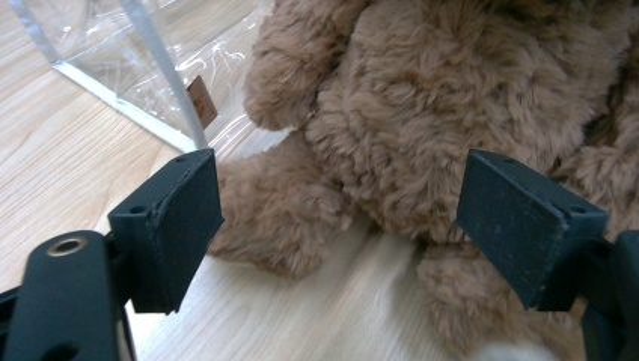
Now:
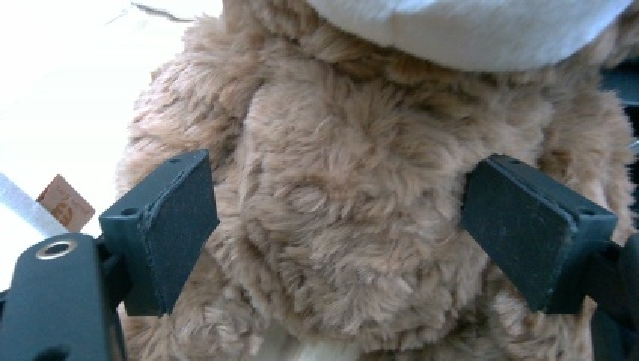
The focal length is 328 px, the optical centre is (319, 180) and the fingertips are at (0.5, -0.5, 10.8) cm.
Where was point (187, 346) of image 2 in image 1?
[297, 208]
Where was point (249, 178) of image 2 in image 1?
[353, 80]
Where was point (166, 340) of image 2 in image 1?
[282, 200]
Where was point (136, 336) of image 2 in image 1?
[258, 194]
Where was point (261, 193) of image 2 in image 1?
[362, 91]
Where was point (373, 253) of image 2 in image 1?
[449, 140]
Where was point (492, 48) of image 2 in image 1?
out of view
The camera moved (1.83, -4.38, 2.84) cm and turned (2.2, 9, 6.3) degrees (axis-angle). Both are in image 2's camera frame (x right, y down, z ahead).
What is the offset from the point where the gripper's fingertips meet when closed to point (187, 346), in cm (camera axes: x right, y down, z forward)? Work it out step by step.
In image 1: (297, 208)
Lens distortion: small
Without the rotation = (297, 208) rotated by (-2.2, -9, -6.3) degrees = (248, 227)
Disparity in y = 227 - 346 = -119 px
Pixels from centre = 227 - 180 = 47 px
Depth = (focal length · move down - pixels from centre · move ahead) / disparity = (328 · (-4.38) - 47 · 2.84) / (-119) = (-1436.64 - 133.48) / (-119) = -1570.12 / (-119) = 13.2 cm
Right of the camera = (x - centre x) · depth / focal length = (187 - 319) · 13.2 / 328 = -5.3 cm
Down from the camera = (y - centre y) · depth / focal length = (346 - 180) · 13.2 / 328 = 6.7 cm
Offset = (right, down, depth) - fingertips = (-5.3, 6.7, 13.2) - (0.5, -0.5, 10.8) = (-5.8, 7.2, 2.4) cm
Would closing now pinch that exact spot? no
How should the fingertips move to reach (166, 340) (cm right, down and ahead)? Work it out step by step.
In image 1: (282, 200)
Lens distortion: small
Without the rotation = (282, 200) rotated by (-2.2, -9, -6.3) degrees = (232, 220)
Disparity in y = 220 - 340 = -120 px
Pixels from centre = 220 - 180 = 40 px
Depth = (focal length · move down - pixels from centre · move ahead) / disparity = (328 · (-4.38) - 40 · 2.84) / (-120) = (-1436.64 - 113.6) / (-120) = -1550.24 / (-120) = 12.9 cm
Right of the camera = (x - centre x) · depth / focal length = (166 - 319) · 12.9 / 328 = -6.0 cm
Down from the camera = (y - centre y) · depth / focal length = (340 - 180) · 12.9 / 328 = 6.3 cm
Offset = (right, down, depth) - fingertips = (-6.0, 6.3, 12.9) - (0.5, -0.5, 10.8) = (-6.5, 6.8, 2.1) cm
Would closing now pinch that exact spot? no
